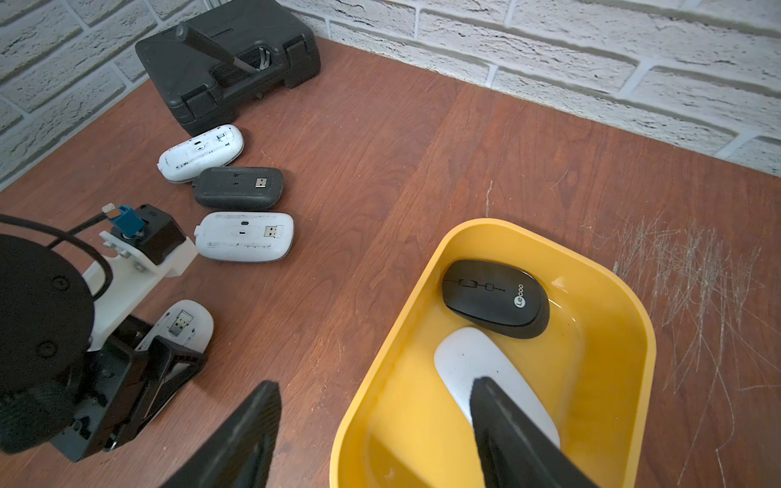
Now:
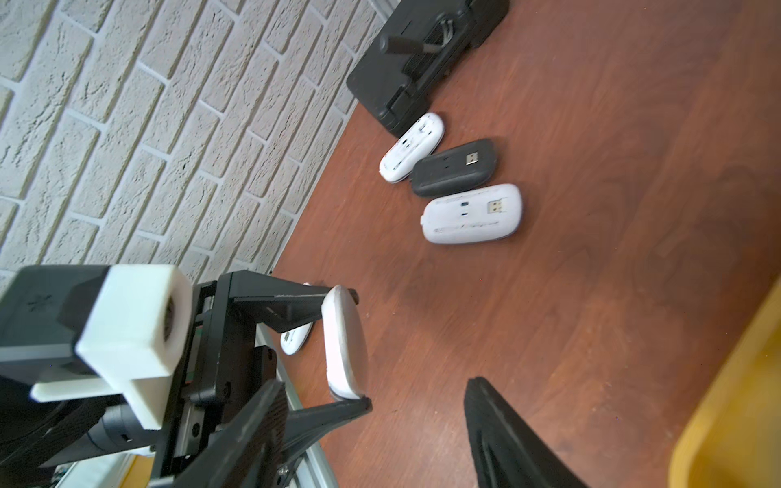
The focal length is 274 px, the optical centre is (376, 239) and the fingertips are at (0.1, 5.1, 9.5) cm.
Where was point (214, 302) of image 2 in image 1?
out of view
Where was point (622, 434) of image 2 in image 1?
[326, 425]
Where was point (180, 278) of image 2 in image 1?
out of view
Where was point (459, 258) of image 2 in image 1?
[231, 276]
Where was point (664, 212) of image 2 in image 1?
[378, 258]
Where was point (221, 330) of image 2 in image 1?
out of view
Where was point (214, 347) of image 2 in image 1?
out of view
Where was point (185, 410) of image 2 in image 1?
out of view
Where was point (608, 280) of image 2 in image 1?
[340, 303]
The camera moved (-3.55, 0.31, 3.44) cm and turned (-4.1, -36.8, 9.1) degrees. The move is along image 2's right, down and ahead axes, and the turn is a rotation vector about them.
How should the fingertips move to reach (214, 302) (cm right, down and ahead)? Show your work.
In image 1: out of view, so can't triangulate
Depth ≈ 17.8 cm
Right of the camera ≈ -10.5 cm
Down from the camera ≈ 3.8 cm
From the fingertips = (right, down, depth) - fingertips = (-10.5, 3.8, 17.8) - (0.1, 5.1, 9.5) = (-10.6, -1.3, 8.3) cm
Between the fingers? no
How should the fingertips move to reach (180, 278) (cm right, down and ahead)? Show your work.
In image 1: out of view, so can't triangulate
Depth ≈ 11.5 cm
Right of the camera = (x - centre x) * depth / focal length = (180 - 376) * 11.5 / 274 = -8.2 cm
Down from the camera = (y - centre y) * depth / focal length = (278 - 239) * 11.5 / 274 = 1.6 cm
From the fingertips = (right, down, depth) - fingertips = (-8.2, 1.6, 11.5) - (0.1, 5.1, 9.5) = (-8.3, -3.5, 2.0) cm
Between the fingers? no
